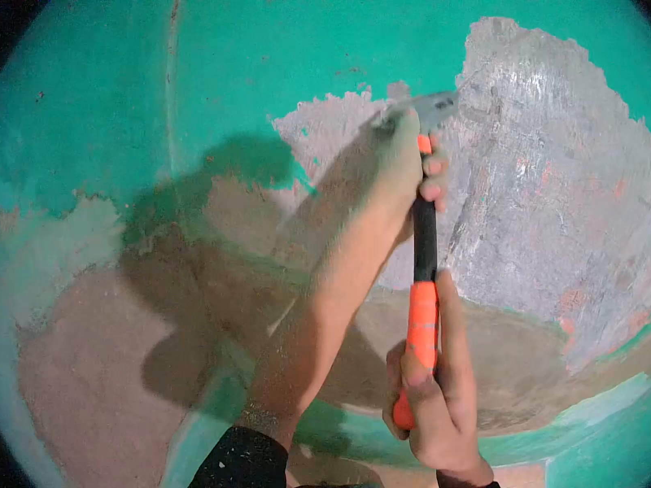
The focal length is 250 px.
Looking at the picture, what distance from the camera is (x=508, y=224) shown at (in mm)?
277

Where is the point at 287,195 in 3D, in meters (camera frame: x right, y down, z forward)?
(-0.055, -0.071, 0.356)

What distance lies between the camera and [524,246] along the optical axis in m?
0.282

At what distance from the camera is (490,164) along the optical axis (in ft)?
0.812

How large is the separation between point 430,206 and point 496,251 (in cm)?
19.9

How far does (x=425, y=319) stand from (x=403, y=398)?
0.197 feet

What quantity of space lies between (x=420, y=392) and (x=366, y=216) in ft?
0.452

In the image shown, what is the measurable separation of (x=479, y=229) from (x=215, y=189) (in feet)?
1.348

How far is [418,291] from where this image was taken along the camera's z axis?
0.172 metres

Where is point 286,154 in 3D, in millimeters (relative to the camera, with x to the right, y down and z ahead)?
(-53, -121, 321)

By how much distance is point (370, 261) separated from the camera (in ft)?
0.710

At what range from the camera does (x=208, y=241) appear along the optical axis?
1.491ft

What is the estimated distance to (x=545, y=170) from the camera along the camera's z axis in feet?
0.715

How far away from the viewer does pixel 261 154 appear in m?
0.331

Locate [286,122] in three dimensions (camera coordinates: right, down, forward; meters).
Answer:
(-0.053, -0.159, 0.298)

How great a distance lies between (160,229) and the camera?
15.47 inches

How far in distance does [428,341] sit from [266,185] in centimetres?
29.9

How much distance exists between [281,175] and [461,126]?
0.809 ft
